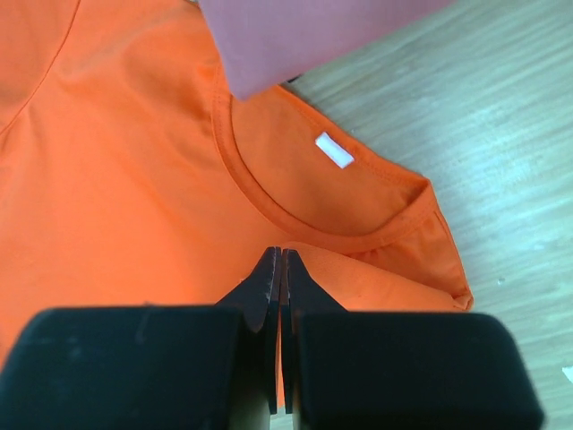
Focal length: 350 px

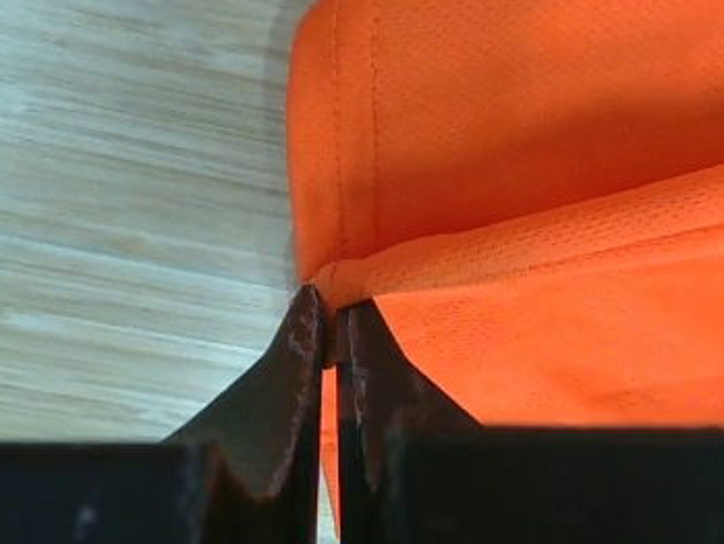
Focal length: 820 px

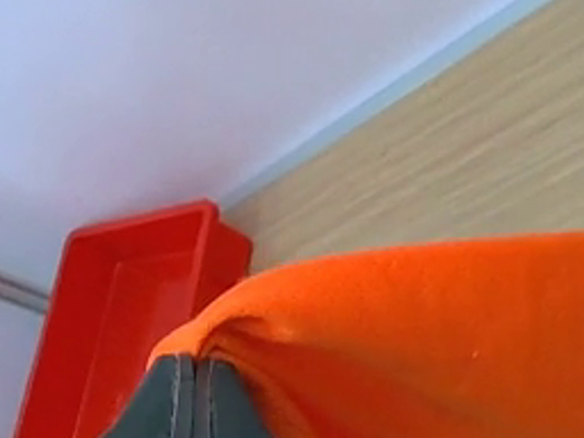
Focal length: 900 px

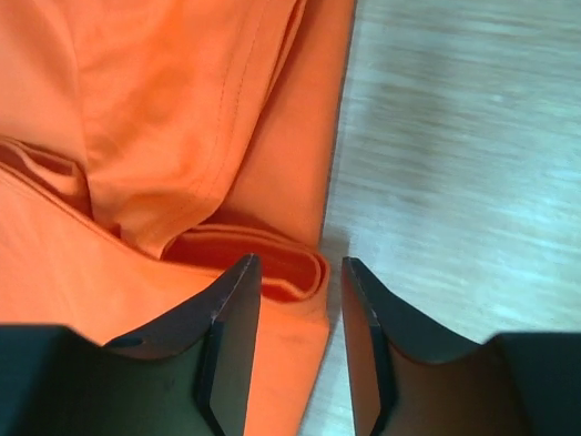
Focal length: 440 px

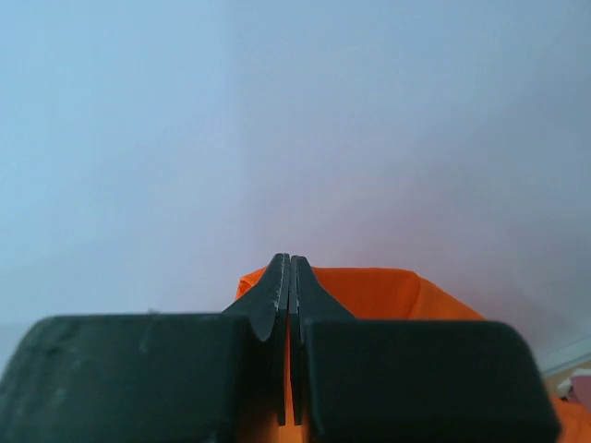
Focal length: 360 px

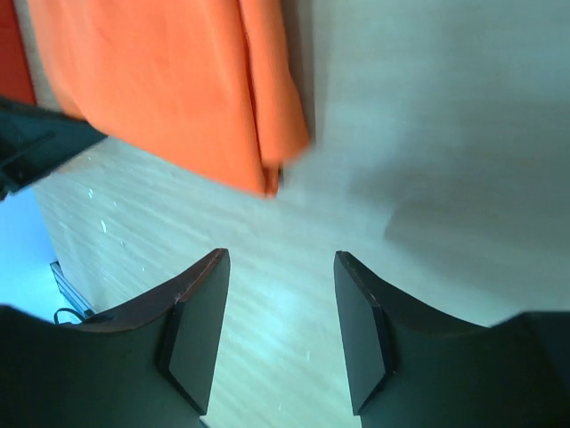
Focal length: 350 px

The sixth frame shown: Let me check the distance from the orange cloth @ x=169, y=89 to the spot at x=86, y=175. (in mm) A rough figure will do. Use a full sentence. distance from the orange cloth @ x=169, y=89 to the spot at x=86, y=175 is roughly 281 mm
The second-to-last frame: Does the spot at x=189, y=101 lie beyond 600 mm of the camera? No
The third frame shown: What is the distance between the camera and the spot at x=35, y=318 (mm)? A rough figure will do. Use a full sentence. From where the picture was taken, the spot at x=35, y=318 is about 1193 mm away.
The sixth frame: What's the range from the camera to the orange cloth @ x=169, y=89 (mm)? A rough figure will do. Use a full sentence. The orange cloth @ x=169, y=89 lies at roughly 185 mm from the camera.
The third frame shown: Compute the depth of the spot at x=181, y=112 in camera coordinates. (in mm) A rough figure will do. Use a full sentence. The range from the camera to the spot at x=181, y=112 is 938 mm.
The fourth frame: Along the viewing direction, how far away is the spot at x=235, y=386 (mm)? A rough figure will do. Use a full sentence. The spot at x=235, y=386 sits 101 mm from the camera.
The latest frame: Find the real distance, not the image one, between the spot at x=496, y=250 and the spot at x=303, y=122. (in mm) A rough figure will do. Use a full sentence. From the spot at x=496, y=250 to the spot at x=303, y=122 it is 94 mm.
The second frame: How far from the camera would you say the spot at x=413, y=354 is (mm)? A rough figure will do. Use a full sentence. The spot at x=413, y=354 has a depth from the camera of 176 mm.
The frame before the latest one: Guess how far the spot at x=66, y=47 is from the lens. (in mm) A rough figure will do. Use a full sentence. In camera coordinates, the spot at x=66, y=47 has a depth of 336 mm.
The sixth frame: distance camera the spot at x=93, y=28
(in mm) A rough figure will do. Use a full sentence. The depth of the spot at x=93, y=28 is 210 mm.
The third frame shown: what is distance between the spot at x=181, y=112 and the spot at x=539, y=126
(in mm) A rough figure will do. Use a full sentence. The Euclidean distance from the spot at x=181, y=112 to the spot at x=539, y=126 measures 369 mm.
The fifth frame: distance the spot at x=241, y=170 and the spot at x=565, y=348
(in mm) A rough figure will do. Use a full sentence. The distance of the spot at x=241, y=170 from the spot at x=565, y=348 is about 560 mm.
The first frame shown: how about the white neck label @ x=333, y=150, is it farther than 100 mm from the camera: Yes
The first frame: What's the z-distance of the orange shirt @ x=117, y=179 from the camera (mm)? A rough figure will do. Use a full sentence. Measured from the camera, the orange shirt @ x=117, y=179 is 297 mm away.
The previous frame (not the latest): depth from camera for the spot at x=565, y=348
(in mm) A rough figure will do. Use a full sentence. The range from the camera to the spot at x=565, y=348 is 553 mm.
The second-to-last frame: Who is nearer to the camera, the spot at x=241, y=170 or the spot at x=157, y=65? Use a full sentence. Weighing the spot at x=241, y=170 against the spot at x=157, y=65 for camera distance, the nearer is the spot at x=157, y=65.
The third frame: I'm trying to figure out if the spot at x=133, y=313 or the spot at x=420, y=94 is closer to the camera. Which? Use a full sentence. Depth-wise, of the spot at x=133, y=313 and the spot at x=420, y=94, the nearer is the spot at x=420, y=94.
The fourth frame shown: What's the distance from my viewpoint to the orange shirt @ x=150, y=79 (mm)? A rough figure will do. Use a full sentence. The distance between the lens and the orange shirt @ x=150, y=79 is 199 mm.
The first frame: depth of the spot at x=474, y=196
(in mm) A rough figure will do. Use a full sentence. In camera coordinates, the spot at x=474, y=196 has a depth of 238 mm.
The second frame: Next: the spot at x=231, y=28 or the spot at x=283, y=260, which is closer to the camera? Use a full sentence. Between the spot at x=231, y=28 and the spot at x=283, y=260, the one that comes first in depth is the spot at x=231, y=28.
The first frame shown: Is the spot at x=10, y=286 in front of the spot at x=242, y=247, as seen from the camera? No
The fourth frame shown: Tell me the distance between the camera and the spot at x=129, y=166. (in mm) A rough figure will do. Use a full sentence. The camera depth at the spot at x=129, y=166 is 214 mm.
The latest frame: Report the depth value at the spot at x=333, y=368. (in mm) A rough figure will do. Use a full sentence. The distance between the camera and the spot at x=333, y=368 comes out to 212 mm.
